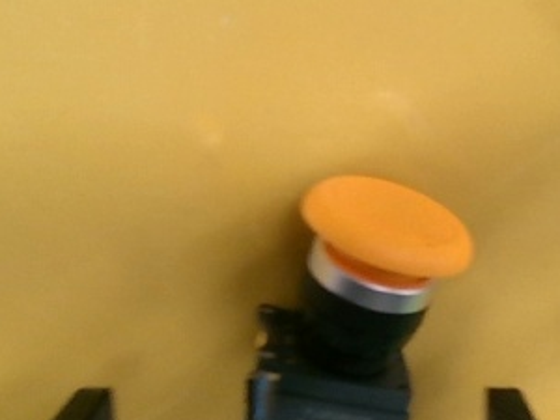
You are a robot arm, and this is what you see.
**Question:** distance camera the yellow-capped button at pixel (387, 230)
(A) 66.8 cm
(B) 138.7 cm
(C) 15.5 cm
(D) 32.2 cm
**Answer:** C

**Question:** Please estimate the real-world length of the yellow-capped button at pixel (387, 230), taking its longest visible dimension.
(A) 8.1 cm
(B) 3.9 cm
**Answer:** B

